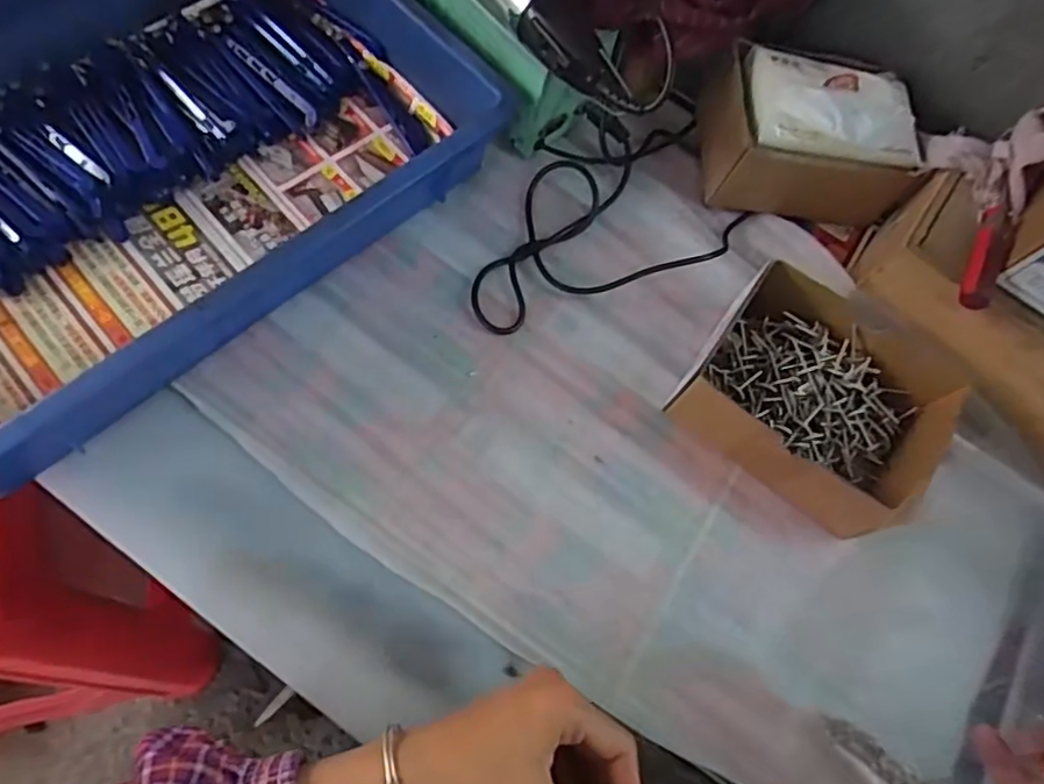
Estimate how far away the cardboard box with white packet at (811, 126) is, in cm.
54.4
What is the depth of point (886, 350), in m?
0.452
